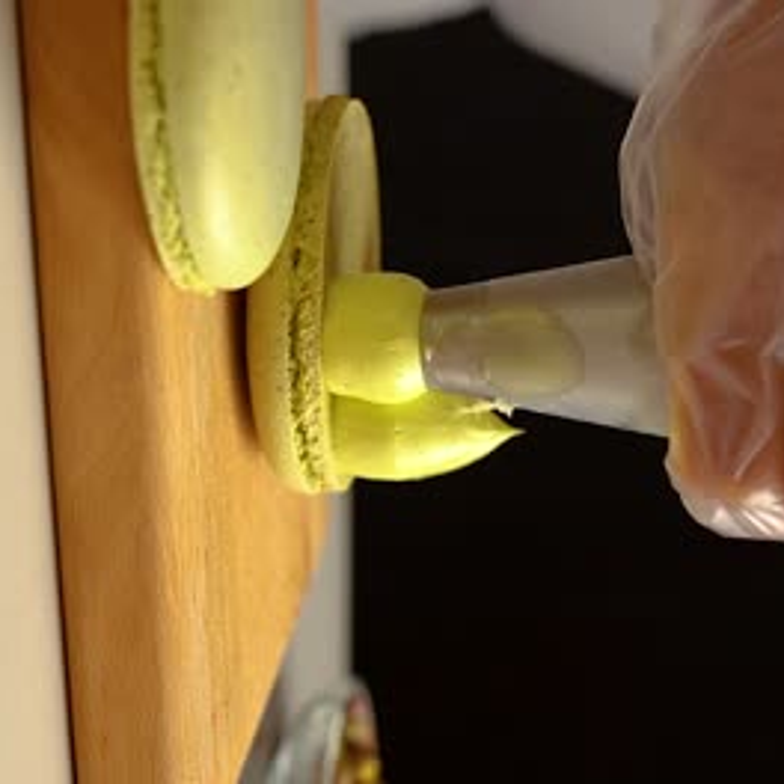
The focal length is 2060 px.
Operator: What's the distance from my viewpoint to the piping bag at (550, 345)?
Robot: About 23.0 centimeters from the camera.
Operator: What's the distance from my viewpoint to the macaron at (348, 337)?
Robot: About 24.0 centimeters from the camera.
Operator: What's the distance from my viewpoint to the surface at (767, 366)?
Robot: About 19.8 centimeters from the camera.
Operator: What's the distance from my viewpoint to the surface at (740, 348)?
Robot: About 19.9 centimeters from the camera.
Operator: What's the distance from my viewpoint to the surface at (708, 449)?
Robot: About 20.3 centimeters from the camera.
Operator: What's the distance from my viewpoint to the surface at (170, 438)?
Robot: About 22.2 centimeters from the camera.
